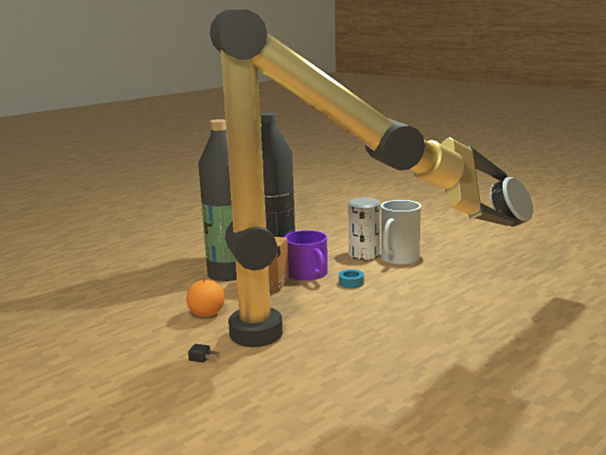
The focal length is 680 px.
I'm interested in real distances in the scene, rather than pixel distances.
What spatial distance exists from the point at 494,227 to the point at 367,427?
2.786 ft

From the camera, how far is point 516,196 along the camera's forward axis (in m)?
1.18

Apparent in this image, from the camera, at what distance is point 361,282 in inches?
50.73

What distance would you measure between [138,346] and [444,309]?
20.68 inches

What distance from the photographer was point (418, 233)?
139.4cm

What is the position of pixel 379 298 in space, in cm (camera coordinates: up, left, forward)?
(-13.0, -14.0, 124.0)

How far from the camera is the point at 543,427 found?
0.86 meters

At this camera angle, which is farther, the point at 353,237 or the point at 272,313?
the point at 353,237

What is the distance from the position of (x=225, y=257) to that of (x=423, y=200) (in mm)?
704

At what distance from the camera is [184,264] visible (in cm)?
142.9

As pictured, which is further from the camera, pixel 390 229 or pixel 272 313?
pixel 390 229

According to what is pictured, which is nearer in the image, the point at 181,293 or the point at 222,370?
the point at 222,370

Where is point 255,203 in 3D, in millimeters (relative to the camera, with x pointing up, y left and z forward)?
(36, 72, 1020)

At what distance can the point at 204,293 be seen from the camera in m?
1.16

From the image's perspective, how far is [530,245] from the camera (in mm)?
1469

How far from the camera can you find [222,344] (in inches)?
42.93

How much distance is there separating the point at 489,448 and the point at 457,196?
1.342ft
